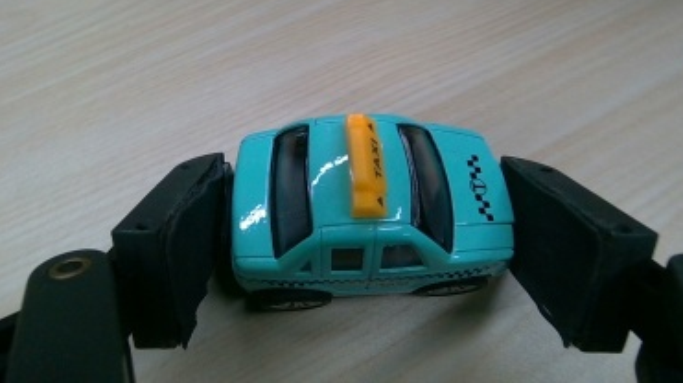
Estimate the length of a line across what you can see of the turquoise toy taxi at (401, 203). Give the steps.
Real size ≈ 5.6 cm
Endpoints: (232, 220), (507, 194)
Size in pixels = √((507 − 232)² + (220 − 194)²) = 276 px
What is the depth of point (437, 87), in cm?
12.9
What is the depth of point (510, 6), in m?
0.15
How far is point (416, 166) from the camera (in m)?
0.08
